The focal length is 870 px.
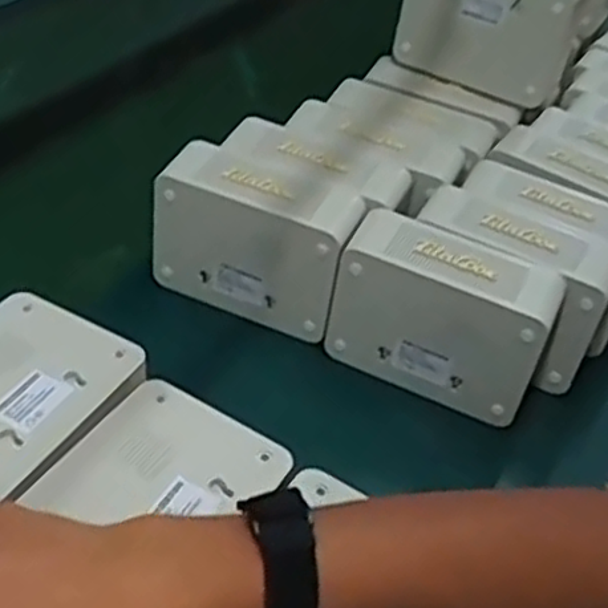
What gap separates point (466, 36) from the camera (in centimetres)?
69.7

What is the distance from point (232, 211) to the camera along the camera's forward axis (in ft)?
1.90

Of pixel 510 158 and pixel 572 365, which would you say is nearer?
pixel 572 365

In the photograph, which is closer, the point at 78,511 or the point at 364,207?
the point at 78,511

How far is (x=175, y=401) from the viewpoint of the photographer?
50.2cm

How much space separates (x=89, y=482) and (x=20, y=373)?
85mm

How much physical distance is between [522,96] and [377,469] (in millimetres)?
325

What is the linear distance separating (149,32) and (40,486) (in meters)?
0.81

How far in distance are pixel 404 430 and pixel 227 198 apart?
0.24 meters

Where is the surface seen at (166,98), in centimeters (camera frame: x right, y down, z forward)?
(-16.4, -24.5, 102.9)

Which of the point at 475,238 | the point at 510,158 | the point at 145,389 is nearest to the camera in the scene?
the point at 145,389

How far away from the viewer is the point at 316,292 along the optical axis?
592 mm

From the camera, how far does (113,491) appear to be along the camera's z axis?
45.2 cm

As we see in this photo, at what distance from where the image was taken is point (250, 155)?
605mm

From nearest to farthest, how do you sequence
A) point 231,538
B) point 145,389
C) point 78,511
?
1. point 231,538
2. point 78,511
3. point 145,389

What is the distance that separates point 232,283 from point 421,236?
0.464 ft

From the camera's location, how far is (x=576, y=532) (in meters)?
0.36

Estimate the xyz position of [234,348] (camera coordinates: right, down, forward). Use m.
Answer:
(-0.055, 0.035, 0.687)

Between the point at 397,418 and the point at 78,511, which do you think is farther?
the point at 397,418

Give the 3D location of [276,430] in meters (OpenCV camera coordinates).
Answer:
(-0.022, 0.103, 0.718)

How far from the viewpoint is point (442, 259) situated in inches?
21.61

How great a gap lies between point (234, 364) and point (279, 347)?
4.5 cm

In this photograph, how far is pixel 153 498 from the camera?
17.88 inches
